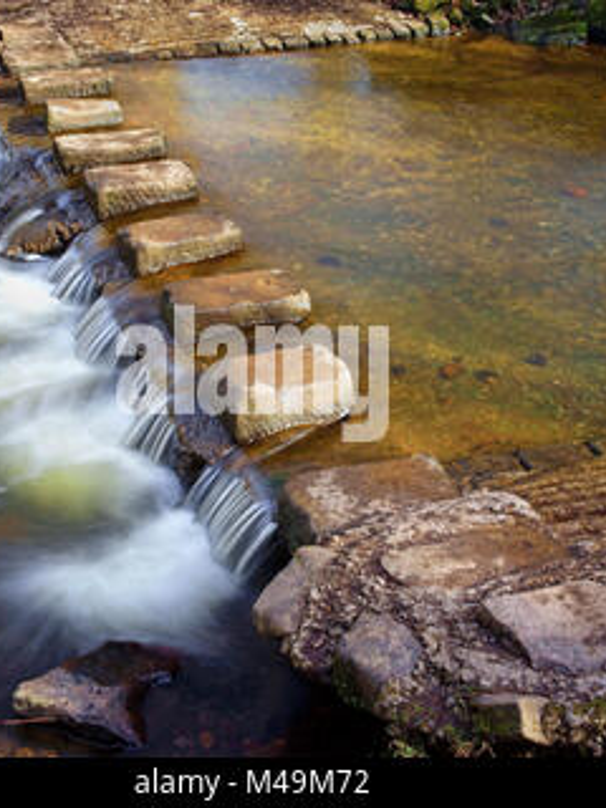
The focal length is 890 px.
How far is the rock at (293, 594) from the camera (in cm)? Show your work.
Opposite edges: (315, 545), (266, 635)
True size: about 36.2 cm
Apparent size = sqrt((315 - 266)^2 + (635 - 545)^2) = 102 px
Depth = focal length * true size / apparent size = 890 * 36.2 / 102 = 315.9 cm
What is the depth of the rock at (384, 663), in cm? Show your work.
Opposite edges: (406, 626), (348, 693)
True size: about 28.1 cm
Apparent size = sqrt((406 - 348)^2 + (693 - 626)^2) = 89 px
Depth = focal length * true size / apparent size = 890 * 28.1 / 89 = 281.0 cm
